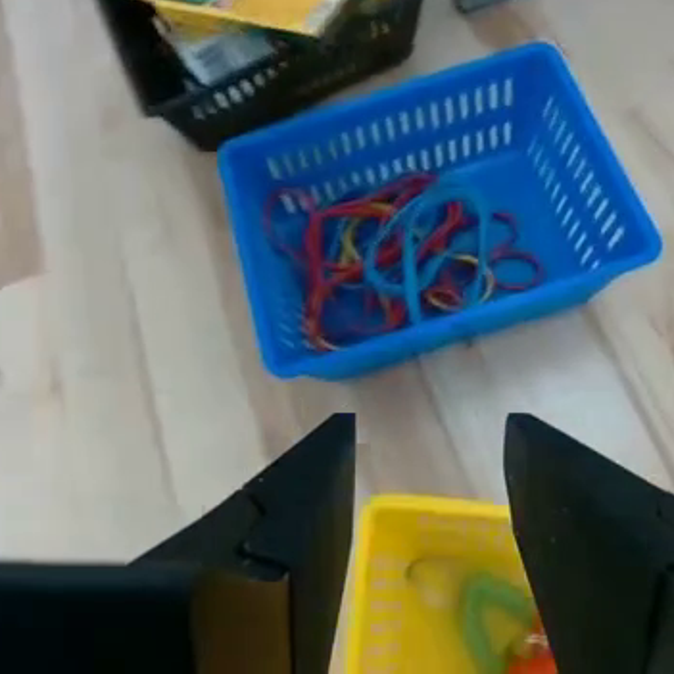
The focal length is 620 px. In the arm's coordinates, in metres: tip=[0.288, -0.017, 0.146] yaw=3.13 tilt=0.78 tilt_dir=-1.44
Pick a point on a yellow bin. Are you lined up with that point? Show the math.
Yellow bin: pixel (415, 527)
Spot straight below the gripper: (445, 514)
Offset right in the picture ≈ -0.011 m
Offset up in the picture ≈ -0.002 m
Picture right, in the arm's axes = (cos(yaw), sin(yaw)) = (cos(3.13), sin(3.13)) = (-1.000, 0.012)
Picture up, in the arm's axes = (-sin(yaw), cos(yaw)) = (-0.012, -1.000)
Move = offset right * picture right + offset up * picture up = -0.011 * (-1.000, 0.012) + (-0.002) * (-0.012, -1.000) = (0.011, 0.002) m
New position = tip + move = (0.288, -0.017) + (0.011, 0.002) = (0.299, -0.015) m
Distance to move = sqrt(0.011^2 + 0.002^2) = 0.011 m
Lined up (within 0.02 m)? 0.011 < 0.02, so yes
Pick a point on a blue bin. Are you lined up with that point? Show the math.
Blue bin: pixel (488, 123)
Spot straight below the gripper: (445, 514)
Offset right in the picture ≈ 0.027 m
Offset up in the picture ≈ 0.182 m
Picture right, in the arm's axes = (cos(yaw), sin(yaw)) = (cos(3.13), sin(3.13)) = (-1.000, 0.012)
Picture up, in the arm's axes = (-sin(yaw), cos(yaw)) = (-0.012, -1.000)
Move = offset right * picture right + offset up * picture up = 0.027 * (-1.000, 0.012) + 0.182 * (-0.012, -1.000) = (-0.029, -0.182) m
New position = tip + move = (0.288, -0.017) + (-0.029, -0.182) = (0.259, -0.199) m
Distance to move = sqrt((-0.029)^2 + (-0.182)^2) = 0.184 m
Lined up (within 0.02 m)? 0.184 >= 0.02, so no
